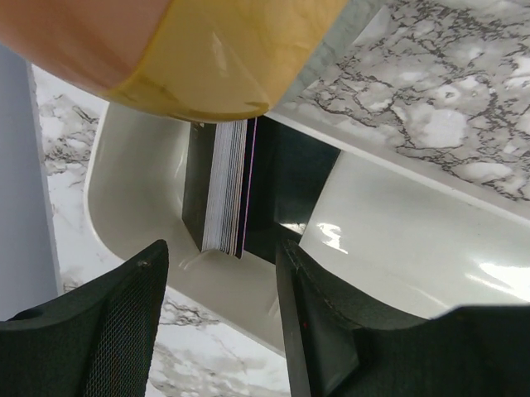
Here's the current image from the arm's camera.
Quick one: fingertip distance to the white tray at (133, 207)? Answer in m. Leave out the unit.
0.089
